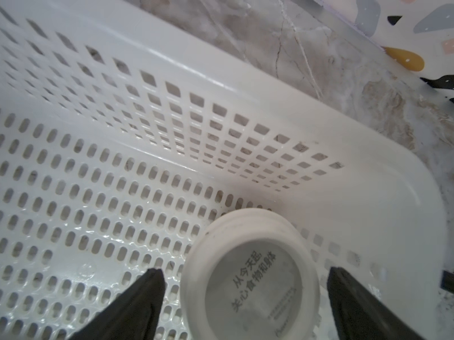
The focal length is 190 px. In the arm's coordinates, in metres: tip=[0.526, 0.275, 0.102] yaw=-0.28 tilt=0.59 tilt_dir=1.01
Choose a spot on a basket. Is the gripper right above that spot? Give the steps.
Basket: at (361, 183)
Where the gripper would land: (246, 273)
Gap right in the image ~ 0.056 m
Gap up in the image ~ 0.044 m
Image right, in the arm's axes = (cos(yaw), sin(yaw)) = (cos(-0.28), sin(-0.28)) = (0.961, -0.276)
Image up, in the arm's axes = (-sin(yaw), cos(yaw)) = (0.276, 0.961)
Move = gap right * image right + gap up * image up = 0.056 * (0.961, -0.276) + 0.044 * (0.276, 0.961) = (0.066, 0.027) m
Goal = tip + move = (0.526, 0.275) + (0.066, 0.027) = (0.592, 0.302) m
Length of the move = sqrt(0.066**2 + 0.027**2) = 0.071 m
Lined up (within 0.02 m)? 0.071 >= 0.02, so no
